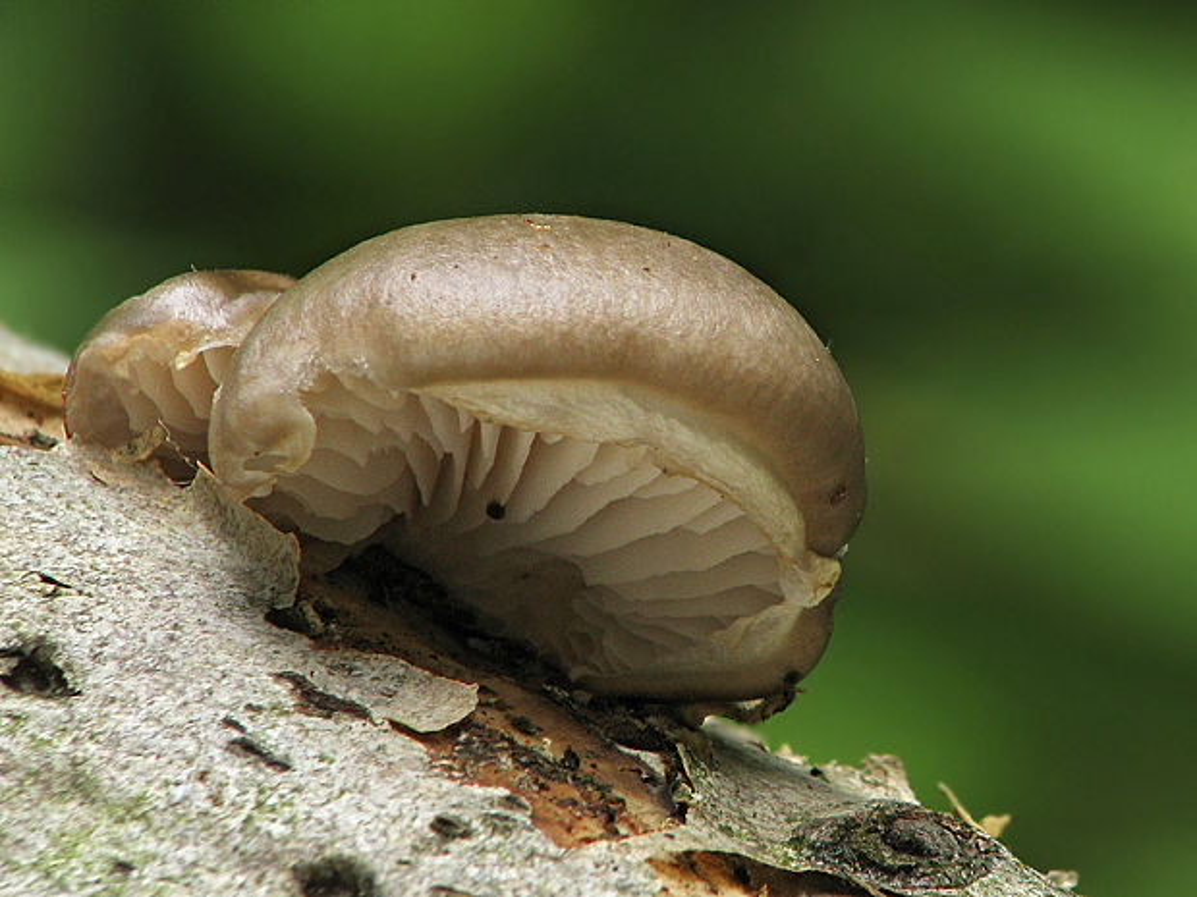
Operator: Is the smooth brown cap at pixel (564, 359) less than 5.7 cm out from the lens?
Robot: no
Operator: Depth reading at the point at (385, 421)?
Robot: about 13.5 cm
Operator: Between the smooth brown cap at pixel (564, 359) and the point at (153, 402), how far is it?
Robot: about 4.5 cm
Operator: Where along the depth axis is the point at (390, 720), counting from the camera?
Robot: about 12.5 cm
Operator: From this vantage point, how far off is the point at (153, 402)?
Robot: about 15.1 cm
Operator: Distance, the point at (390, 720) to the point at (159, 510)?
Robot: about 3.0 cm
